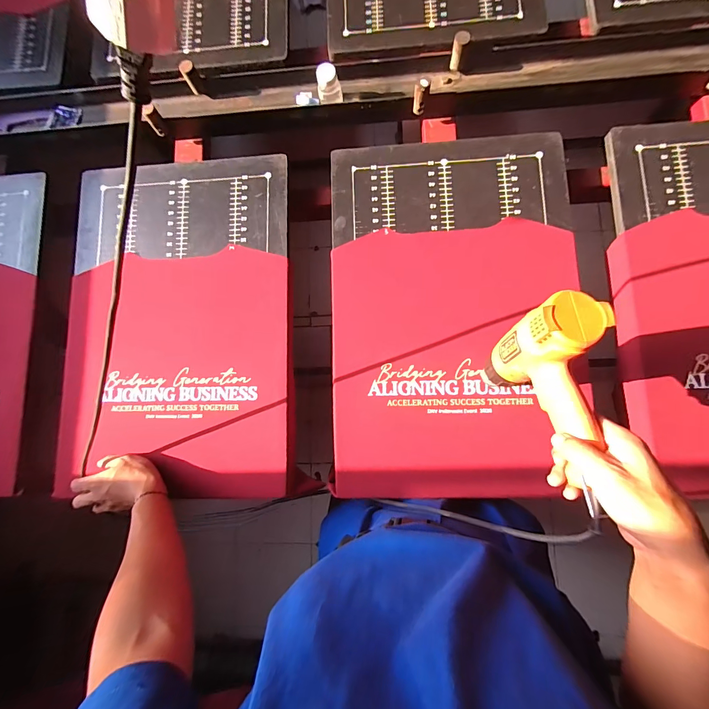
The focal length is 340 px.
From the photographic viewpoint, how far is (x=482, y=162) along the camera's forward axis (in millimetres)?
594

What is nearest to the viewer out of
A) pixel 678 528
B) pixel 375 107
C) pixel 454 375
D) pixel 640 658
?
pixel 678 528

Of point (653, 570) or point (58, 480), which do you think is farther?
point (58, 480)

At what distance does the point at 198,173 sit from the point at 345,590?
2.332 ft

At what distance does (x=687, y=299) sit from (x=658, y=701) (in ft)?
1.732

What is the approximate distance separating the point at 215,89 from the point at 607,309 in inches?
30.53

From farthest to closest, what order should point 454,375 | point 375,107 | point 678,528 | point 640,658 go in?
point 375,107 > point 454,375 > point 640,658 > point 678,528

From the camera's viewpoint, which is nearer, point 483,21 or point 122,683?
point 122,683

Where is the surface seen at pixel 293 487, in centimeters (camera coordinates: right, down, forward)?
(-9.9, 21.6, 55.5)

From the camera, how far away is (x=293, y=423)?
1.884ft

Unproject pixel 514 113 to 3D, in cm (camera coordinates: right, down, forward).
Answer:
(29.3, -44.2, 62.7)

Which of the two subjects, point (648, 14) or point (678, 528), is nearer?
point (678, 528)

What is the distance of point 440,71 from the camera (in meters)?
0.626

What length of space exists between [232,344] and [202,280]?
13.3 cm

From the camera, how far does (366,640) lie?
27.1 centimetres

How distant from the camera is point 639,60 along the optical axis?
1.919 ft

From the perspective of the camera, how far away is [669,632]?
0.915ft

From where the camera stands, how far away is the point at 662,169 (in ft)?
1.884

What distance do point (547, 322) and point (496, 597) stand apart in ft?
0.836

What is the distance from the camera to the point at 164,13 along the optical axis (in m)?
0.189

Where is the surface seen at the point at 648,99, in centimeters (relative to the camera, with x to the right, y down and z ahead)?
(49.9, -43.3, 58.3)

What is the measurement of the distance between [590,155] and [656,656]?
72.1 centimetres

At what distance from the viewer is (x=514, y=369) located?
411mm
